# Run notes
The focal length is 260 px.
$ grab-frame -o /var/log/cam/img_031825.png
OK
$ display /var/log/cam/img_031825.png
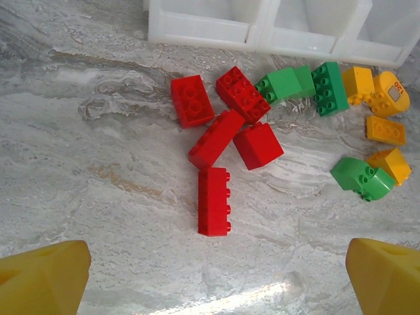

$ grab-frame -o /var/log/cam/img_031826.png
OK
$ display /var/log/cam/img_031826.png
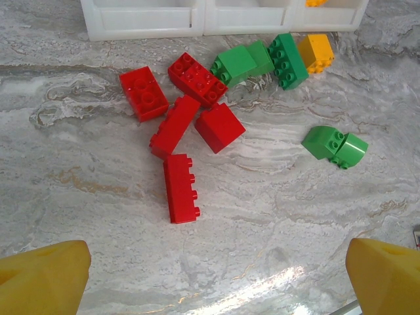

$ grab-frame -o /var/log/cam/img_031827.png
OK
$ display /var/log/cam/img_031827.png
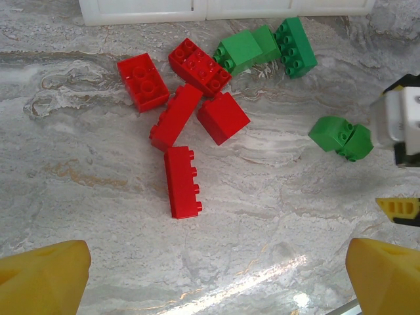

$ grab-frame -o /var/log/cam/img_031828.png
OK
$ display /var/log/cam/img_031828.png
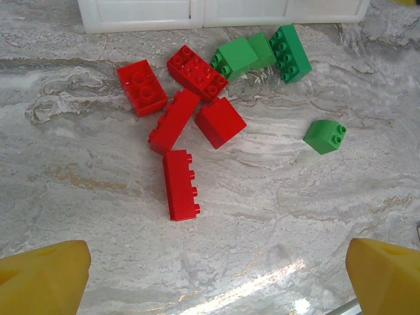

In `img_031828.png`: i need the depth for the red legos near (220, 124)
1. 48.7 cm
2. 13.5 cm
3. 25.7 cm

3.

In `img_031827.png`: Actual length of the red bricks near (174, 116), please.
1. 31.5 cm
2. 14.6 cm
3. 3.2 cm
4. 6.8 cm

4.

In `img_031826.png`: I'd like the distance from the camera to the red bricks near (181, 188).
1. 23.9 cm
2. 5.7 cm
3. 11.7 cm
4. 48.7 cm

1.

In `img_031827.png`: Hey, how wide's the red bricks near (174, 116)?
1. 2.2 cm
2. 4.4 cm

1.

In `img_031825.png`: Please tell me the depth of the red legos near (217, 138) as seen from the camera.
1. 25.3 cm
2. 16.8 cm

1.

